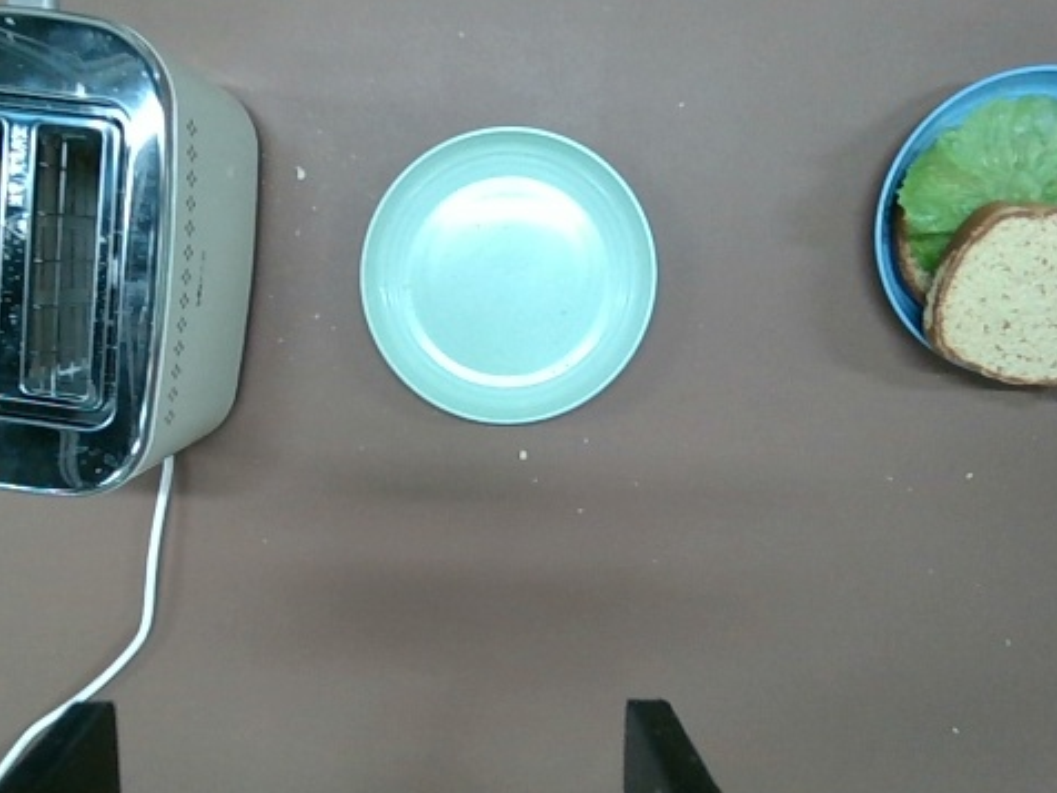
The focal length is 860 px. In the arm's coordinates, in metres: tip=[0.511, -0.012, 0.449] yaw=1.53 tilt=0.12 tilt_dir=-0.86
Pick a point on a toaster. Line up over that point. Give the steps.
Toaster: at (45, 252)
Going straight down, the gripper lands at: (472, 371)
Error right in the picture ≈ -0.219 m
Error up in the picture ≈ 0.090 m
Picture right, in the arm's axes = (cos(yaw), sin(yaw)) = (cos(1.53), sin(1.53)) = (0.041, 0.999)
Picture up, in the arm's axes = (-sin(yaw), cos(yaw)) = (-0.999, 0.041)
Move = error right × picture right + error up × picture up = -0.219 × (0.041, 0.999) + 0.090 × (-0.999, 0.041) = (-0.099, -0.215) m
Goal = tip + move = (0.511, -0.012) + (-0.099, -0.215) = (0.412, -0.227) m
Length of the move = √((-0.099)² + (-0.215)²) = 0.237 m
Lined up to begin with (within 0.02 m)? 0.237 ≥ 0.02, so no
